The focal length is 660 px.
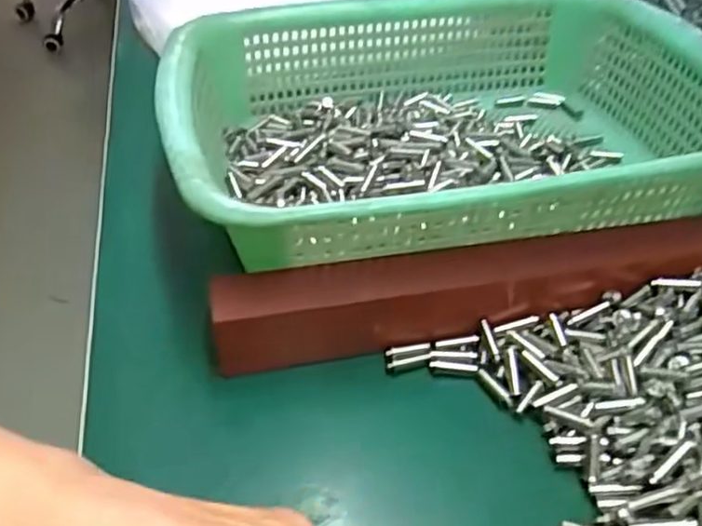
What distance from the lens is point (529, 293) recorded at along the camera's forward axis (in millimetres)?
318

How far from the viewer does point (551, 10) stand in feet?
1.466

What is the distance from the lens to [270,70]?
1.437 ft

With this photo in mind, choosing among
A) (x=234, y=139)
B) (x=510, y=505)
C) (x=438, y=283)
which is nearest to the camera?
(x=510, y=505)

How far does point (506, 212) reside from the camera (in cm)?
29.9

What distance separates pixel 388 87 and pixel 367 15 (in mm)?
49

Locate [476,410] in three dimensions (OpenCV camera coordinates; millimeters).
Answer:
(55, 64, 285)

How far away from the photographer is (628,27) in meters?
0.426

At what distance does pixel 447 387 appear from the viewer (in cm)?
29.3

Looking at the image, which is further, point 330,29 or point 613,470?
point 330,29

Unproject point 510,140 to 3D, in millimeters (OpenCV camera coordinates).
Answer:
(98, -75, 407)

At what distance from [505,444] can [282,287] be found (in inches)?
4.51

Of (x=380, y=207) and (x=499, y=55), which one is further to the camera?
(x=499, y=55)

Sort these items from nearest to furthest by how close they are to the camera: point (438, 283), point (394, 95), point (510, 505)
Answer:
point (510, 505)
point (438, 283)
point (394, 95)

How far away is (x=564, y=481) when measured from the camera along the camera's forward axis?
25.9cm

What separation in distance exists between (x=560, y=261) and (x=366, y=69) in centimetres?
21.5

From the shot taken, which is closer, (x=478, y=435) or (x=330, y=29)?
(x=478, y=435)

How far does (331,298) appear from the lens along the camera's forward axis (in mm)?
277

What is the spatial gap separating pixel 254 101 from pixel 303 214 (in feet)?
0.682

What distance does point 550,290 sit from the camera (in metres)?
0.319

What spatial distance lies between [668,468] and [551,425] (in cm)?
4.7

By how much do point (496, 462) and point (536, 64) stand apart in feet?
1.004

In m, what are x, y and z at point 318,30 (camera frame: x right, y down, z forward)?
(-0.021, -0.149, 0.429)
